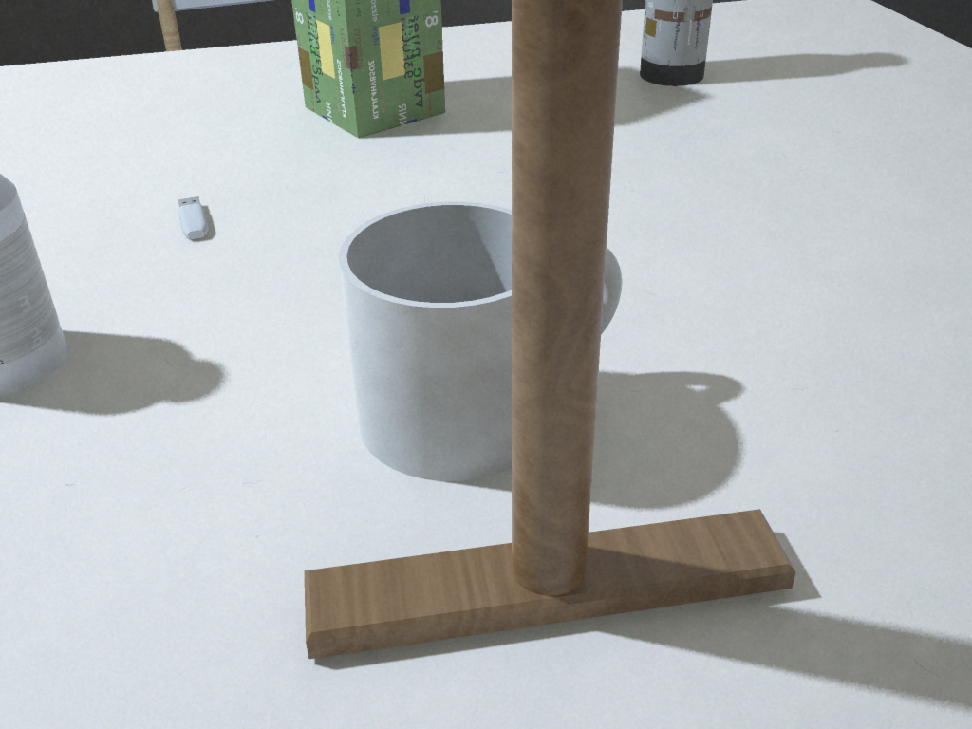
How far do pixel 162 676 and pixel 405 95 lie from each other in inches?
17.79

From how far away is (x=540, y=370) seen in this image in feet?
0.857

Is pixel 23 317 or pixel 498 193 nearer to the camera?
pixel 23 317

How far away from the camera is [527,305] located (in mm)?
252

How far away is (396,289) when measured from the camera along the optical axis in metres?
0.404

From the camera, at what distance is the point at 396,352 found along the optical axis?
344 millimetres

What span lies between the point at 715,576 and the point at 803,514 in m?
0.058

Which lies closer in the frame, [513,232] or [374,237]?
[513,232]

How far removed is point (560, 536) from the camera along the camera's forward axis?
0.973 ft

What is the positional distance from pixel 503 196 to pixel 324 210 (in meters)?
0.105

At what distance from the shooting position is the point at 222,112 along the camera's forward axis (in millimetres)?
692

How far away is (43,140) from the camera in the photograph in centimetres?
65.4

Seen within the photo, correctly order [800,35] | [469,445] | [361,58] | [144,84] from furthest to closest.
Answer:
[800,35] → [144,84] → [361,58] → [469,445]

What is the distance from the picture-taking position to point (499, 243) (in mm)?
395

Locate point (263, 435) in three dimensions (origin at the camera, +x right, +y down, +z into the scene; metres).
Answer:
(-0.091, 0.029, 0.398)

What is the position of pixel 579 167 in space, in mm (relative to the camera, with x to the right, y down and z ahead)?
(22, -46, 227)

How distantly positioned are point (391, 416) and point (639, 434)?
10.3 centimetres

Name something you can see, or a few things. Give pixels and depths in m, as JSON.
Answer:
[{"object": "mug", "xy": [437, 350], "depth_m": 0.339}]
